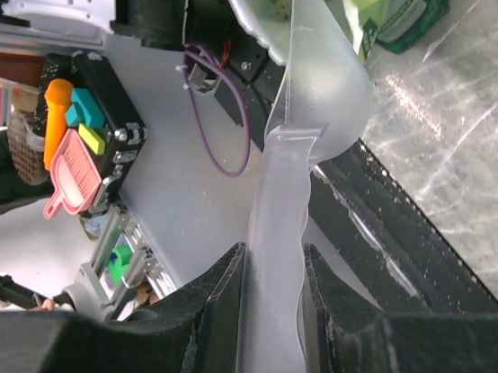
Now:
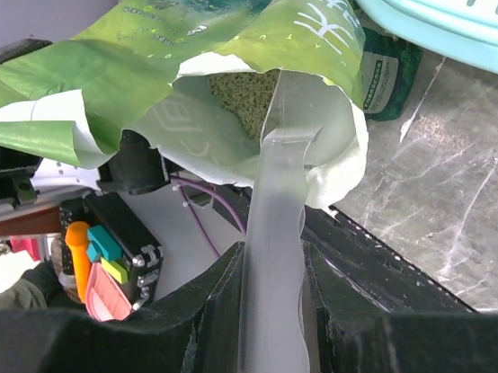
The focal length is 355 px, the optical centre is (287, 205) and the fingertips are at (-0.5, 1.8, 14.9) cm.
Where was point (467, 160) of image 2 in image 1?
[478, 90]
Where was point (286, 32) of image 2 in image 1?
out of view
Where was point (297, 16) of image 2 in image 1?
out of view
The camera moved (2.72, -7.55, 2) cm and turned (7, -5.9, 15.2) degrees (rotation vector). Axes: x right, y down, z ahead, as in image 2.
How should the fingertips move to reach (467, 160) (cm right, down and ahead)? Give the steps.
In image 1: (478, 90)
Lens distortion: small
Without the rotation = (478, 90) rotated by (-7, 5.9, -15.2) degrees = (486, 80)
Parallax in y = 80 - 160 = -80 px
Pixels from centre = 80 - 205 = -125 px
Depth = (focal length * move down - pixels from centre * move ahead) / parallax = (355 * (-7.55) - (-125) * 2) / (-80) = (-2680.25 - (-250)) / (-80) = -2430.25 / (-80) = 30.4 cm
Right of the camera ≈ 15.6 cm
Down from the camera ≈ -3.9 cm
From the fingertips = (right, down, depth) - fingertips = (15.6, -3.9, 30.4) - (-0.5, 1.8, 14.9) = (16.1, -5.7, 15.5) cm
Between the fingers? no
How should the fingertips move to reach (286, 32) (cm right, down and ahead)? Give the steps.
In image 1: out of view, so can't triangulate
Depth by eye ≈ 15.2 cm
Right of the camera = (x - centre x) * depth / focal length = (286 - 287) * 15.2 / 355 = 0.0 cm
Down from the camera = (y - centre y) * depth / focal length = (32 - 205) * 15.2 / 355 = -7.4 cm
From the fingertips = (right, down, depth) - fingertips = (0.0, -7.4, 15.2) - (-0.5, 1.8, 14.9) = (0.5, -9.2, 0.3) cm
Between the fingers? no
